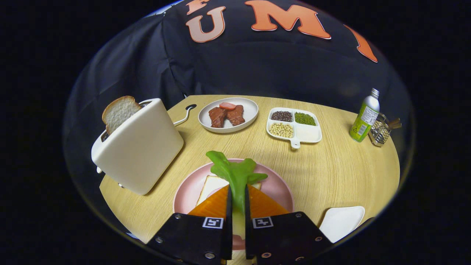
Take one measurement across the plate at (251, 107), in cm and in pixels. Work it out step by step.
Real size ≈ 20.9 cm
Edge pixels: (199, 121), (258, 108)
Size in the image = √((258 − 199)² + (121 − 108)²) = 60 px
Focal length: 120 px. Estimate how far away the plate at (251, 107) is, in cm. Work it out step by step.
Depth = focal length × real size ÷ size in the image = 120 × 20.9 ÷ 60 = 41.8 cm
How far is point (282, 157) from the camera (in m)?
0.26
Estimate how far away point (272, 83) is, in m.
0.54
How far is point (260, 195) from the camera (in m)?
0.11
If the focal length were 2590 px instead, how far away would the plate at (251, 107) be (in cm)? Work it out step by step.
Depth = focal length × real size ÷ size in the image = 2590 × 20.9 ÷ 60 = 902.2 cm
